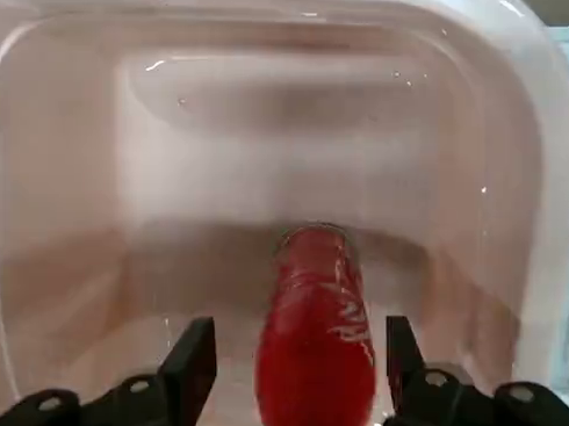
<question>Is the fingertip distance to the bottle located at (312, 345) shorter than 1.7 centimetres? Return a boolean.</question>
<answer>false</answer>
